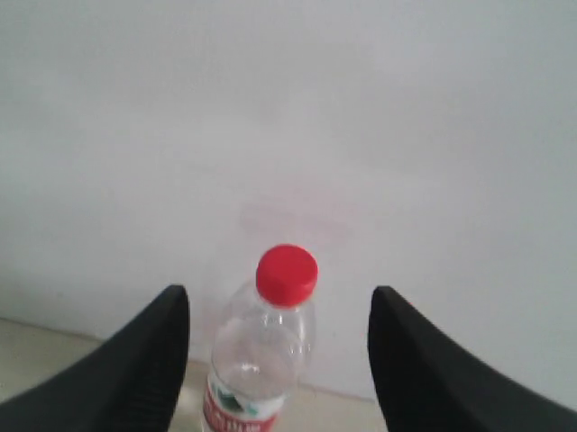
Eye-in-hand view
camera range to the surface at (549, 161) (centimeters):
23
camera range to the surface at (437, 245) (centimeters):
27
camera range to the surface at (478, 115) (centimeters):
22
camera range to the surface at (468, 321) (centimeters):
31
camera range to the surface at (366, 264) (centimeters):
29
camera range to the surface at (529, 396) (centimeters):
7
